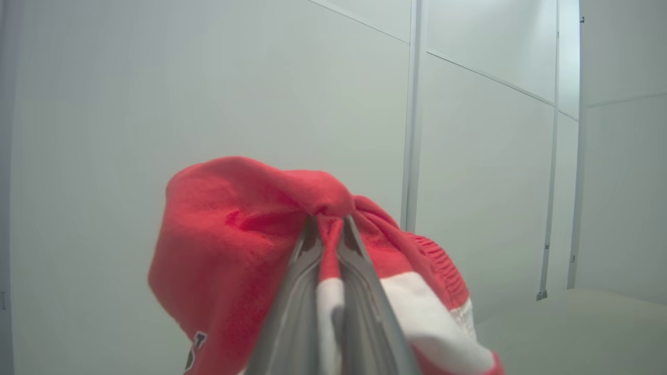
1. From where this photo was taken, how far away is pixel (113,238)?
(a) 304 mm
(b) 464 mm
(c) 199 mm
b
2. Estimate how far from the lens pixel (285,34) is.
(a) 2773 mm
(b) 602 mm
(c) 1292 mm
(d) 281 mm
b
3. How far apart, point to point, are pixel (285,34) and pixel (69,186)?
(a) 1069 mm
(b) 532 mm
b
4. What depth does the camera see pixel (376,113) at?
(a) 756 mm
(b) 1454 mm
a
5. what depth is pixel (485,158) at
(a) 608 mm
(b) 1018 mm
b
